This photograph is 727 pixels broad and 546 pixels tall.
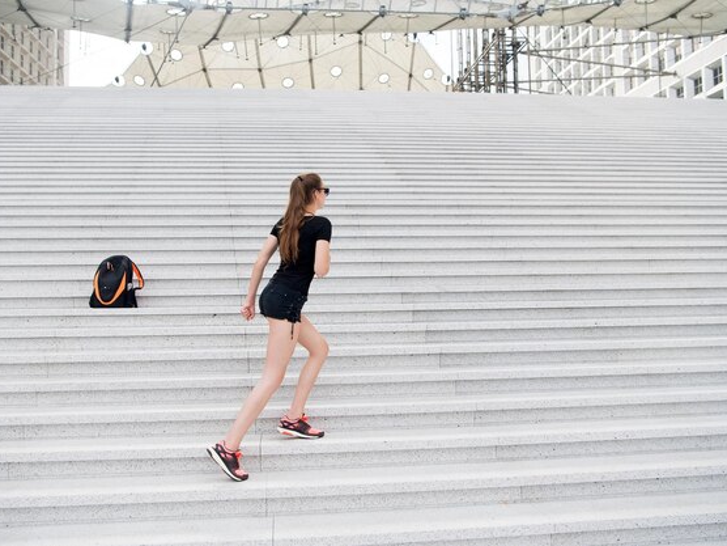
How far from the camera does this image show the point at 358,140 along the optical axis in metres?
9.83

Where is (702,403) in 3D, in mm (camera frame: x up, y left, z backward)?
(-828, -2147, -4091)

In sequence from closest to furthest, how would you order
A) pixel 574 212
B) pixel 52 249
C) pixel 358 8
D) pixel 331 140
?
pixel 52 249 < pixel 574 212 < pixel 331 140 < pixel 358 8

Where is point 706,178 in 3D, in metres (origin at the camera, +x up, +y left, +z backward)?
(1.21, -4.41, -8.30)

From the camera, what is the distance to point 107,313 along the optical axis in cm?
469

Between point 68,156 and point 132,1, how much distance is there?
16.8 m

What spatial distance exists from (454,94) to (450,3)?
1157cm

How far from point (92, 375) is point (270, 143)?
19.3ft

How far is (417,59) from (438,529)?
128ft

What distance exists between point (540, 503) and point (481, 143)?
735 cm

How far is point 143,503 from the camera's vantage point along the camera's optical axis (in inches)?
123

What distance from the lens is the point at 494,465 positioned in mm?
3534

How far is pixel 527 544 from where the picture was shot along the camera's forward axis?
3046 mm

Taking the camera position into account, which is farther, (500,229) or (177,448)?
(500,229)

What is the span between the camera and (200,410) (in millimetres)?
3772

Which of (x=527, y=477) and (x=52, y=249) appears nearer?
(x=527, y=477)

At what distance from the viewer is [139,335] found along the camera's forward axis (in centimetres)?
446

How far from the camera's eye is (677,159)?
9176mm

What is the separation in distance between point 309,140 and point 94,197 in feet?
11.9

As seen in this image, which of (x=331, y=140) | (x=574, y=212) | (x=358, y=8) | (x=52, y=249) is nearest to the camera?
(x=52, y=249)

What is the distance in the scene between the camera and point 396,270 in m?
5.64

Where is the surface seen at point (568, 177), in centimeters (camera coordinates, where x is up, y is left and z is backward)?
(122, -261, -822)

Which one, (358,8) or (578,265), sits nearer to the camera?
(578,265)
